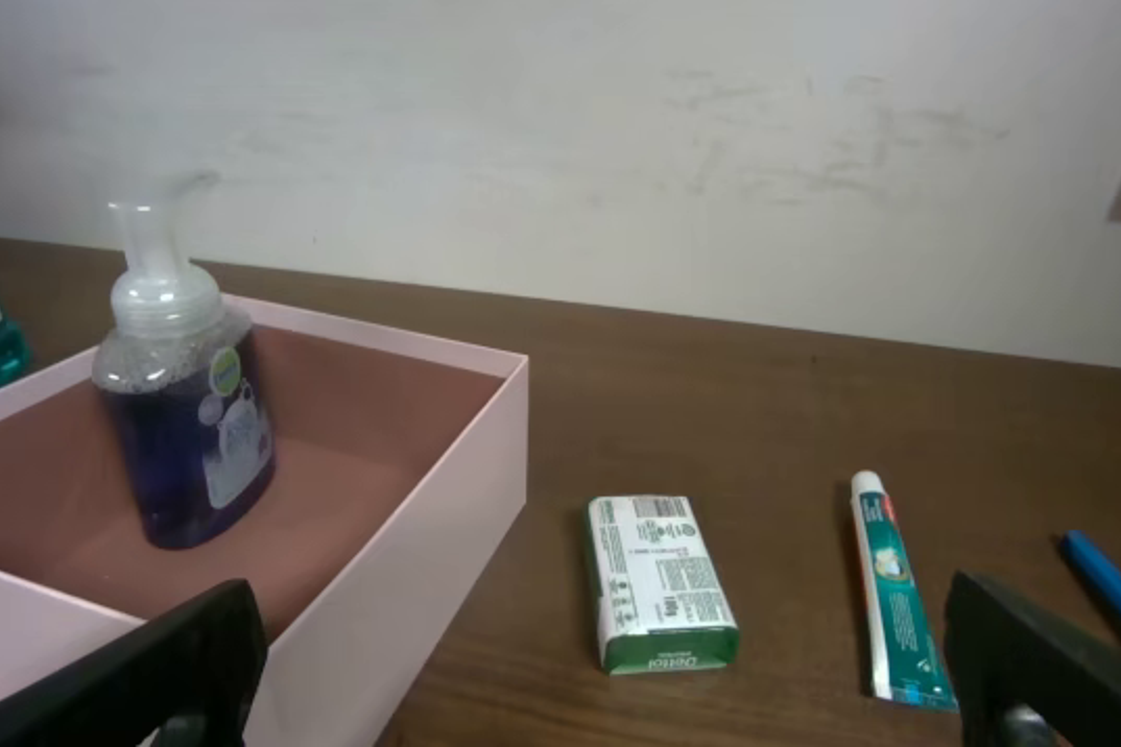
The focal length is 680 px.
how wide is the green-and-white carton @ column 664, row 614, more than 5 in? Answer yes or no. no
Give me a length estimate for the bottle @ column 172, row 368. 6.4 in
